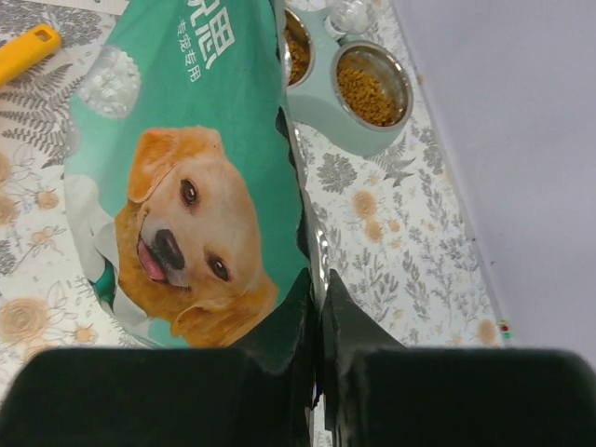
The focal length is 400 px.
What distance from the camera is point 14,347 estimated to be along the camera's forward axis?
381mm

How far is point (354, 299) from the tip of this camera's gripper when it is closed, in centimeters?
40.2

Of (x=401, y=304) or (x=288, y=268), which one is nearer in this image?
(x=288, y=268)

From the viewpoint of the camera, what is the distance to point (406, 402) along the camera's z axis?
0.100 feet

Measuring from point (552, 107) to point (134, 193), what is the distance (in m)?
0.528

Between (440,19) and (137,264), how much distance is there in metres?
0.609

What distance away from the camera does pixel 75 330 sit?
0.402m

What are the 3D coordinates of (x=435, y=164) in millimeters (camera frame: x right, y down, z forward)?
(224, -96, 644)

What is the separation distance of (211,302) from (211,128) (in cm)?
8.0

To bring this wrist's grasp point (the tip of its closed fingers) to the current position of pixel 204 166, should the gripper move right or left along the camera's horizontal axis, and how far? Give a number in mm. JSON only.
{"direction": "left", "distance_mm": 50}

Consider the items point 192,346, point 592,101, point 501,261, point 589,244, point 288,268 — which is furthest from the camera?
point 501,261

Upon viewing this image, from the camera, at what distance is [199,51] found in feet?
0.582

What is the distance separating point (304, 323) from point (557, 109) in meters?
0.556

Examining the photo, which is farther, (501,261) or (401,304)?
(501,261)

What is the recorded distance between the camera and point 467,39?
0.587 m

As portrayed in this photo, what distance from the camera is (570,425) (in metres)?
0.028

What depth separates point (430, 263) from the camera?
602 millimetres

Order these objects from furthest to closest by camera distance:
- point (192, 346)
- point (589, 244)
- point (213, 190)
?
point (589, 244) > point (192, 346) > point (213, 190)

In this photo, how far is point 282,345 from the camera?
0.080 meters

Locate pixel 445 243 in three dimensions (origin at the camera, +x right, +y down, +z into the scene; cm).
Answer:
(23.3, 3.2, 62.1)

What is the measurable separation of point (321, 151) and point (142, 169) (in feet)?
1.222

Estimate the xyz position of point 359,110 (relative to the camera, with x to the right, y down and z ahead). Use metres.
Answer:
(0.088, -0.160, 0.569)

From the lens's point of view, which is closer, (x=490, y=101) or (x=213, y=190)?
(x=213, y=190)

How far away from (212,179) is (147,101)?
0.063 m

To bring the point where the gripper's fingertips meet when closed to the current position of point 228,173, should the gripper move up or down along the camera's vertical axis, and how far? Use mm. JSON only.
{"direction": "up", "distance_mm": 41}

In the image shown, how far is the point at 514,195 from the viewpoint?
58.7cm

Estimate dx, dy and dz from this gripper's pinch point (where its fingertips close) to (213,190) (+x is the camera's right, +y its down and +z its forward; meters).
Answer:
(-0.045, -0.034, 0.031)
